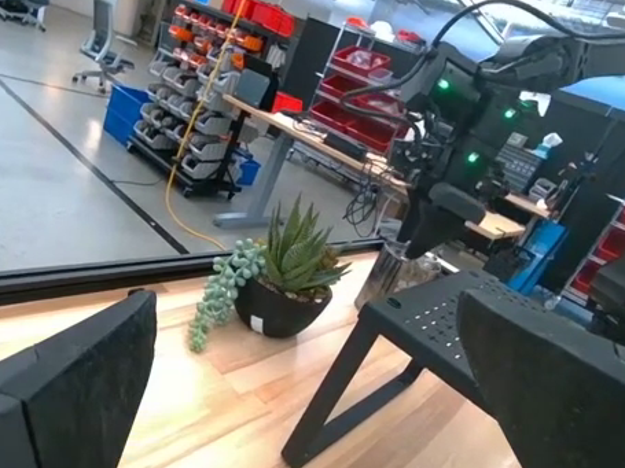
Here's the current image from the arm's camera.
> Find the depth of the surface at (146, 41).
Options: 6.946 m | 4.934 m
4.934 m
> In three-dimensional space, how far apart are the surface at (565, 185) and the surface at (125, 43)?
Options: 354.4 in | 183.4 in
183.4 in
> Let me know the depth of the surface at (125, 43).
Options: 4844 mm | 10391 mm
4844 mm
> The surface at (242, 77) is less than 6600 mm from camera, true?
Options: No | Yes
Yes
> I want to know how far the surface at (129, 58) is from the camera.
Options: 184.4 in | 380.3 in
184.4 in
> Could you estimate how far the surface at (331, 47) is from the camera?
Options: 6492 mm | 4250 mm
4250 mm
